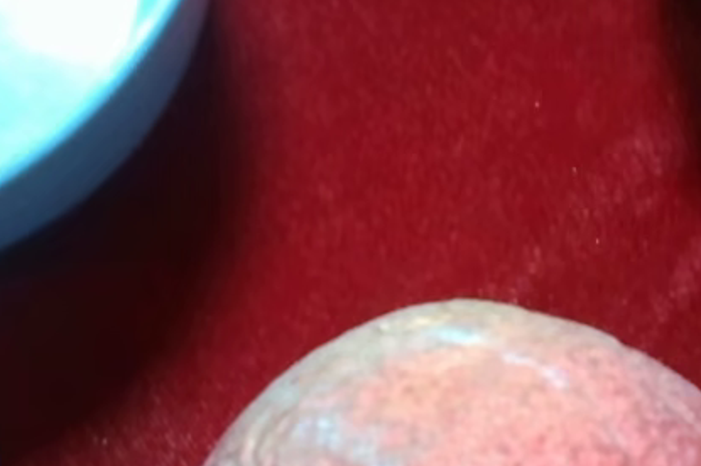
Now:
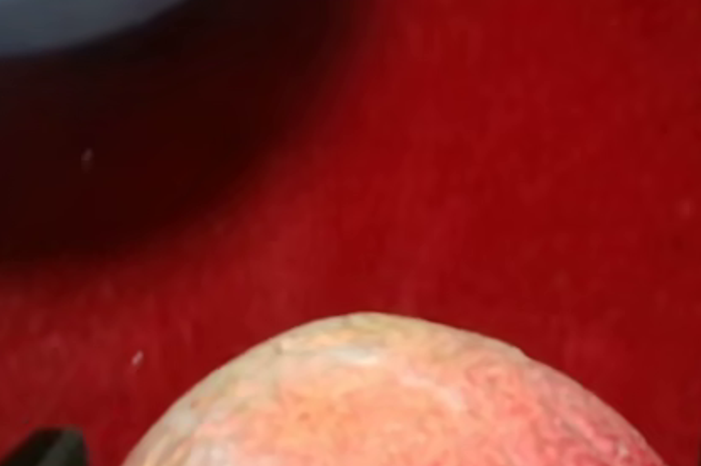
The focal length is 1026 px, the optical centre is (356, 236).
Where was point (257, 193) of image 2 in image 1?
[141, 403]
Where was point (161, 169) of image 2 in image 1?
[39, 384]
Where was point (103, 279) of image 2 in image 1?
out of view
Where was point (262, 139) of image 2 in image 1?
[145, 347]
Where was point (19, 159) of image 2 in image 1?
out of view
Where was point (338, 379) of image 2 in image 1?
moved
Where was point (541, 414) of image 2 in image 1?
moved
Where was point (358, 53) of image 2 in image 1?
[242, 254]
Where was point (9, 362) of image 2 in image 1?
out of view
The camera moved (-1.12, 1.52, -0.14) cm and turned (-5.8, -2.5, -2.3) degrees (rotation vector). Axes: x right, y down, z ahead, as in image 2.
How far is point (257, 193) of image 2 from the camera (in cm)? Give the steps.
Same point in image 1: (141, 403)
Lens distortion: small
With the camera's turn undone = (141, 403) rotated by (5.8, 2.5, 2.3) degrees = (185, 289)
Disparity in y = 289 − 193 = 96 px
Pixels from centre = 289 − 236 = 53 px
Depth = (focal length × move down − pixels from centre × move ahead) / disparity = (1026 × 1.52 − 53 × (-0.14)) / 96 = (1559.52 − (-7.42)) / 96 = 1566.94 / 96 = 16.3 cm
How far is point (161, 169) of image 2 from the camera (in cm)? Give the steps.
Same point in image 1: (39, 384)
Lens distortion: small
With the camera's turn undone = (39, 384) rotated by (5.8, 2.5, 2.3) degrees = (86, 266)
Disparity in y = 266 − 169 = 97 px
Pixels from centre = 266 − 236 = 30 px
Depth = (focal length × move down − pixels from centre × move ahead) / disparity = (1026 × 1.52 − 30 × (-0.14)) / 97 = (1559.52 − (-4.2)) / 97 = 1563.72 / 97 = 16.1 cm
